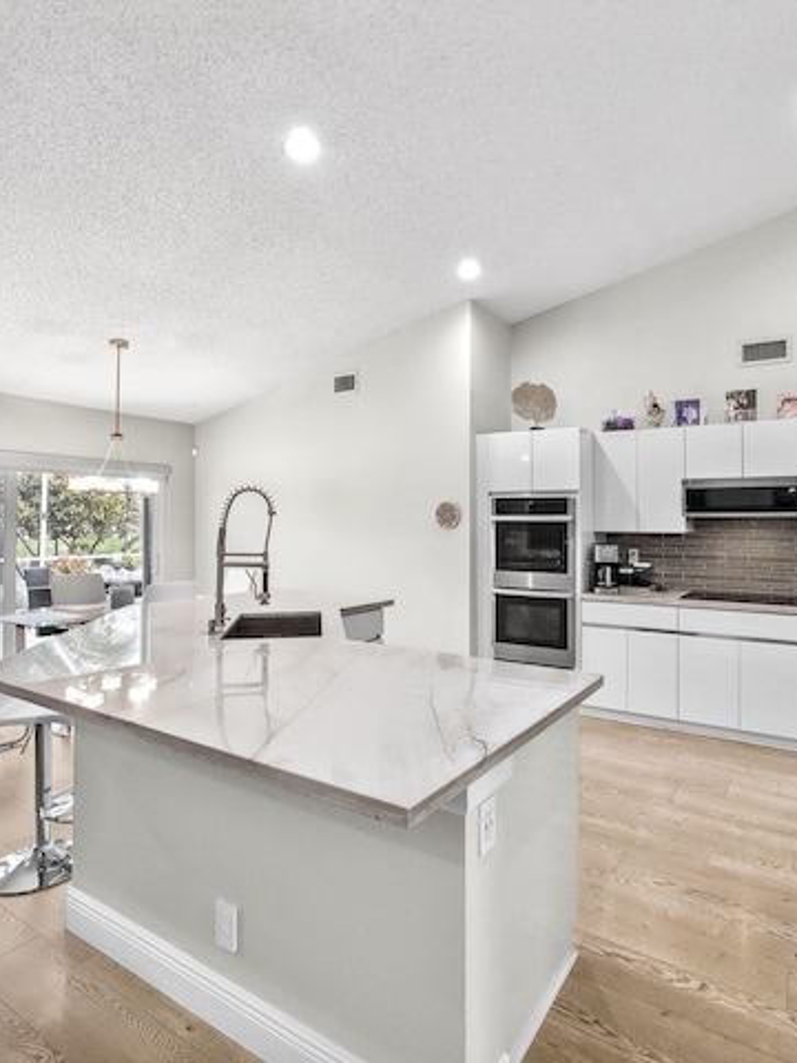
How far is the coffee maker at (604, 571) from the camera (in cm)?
463.7
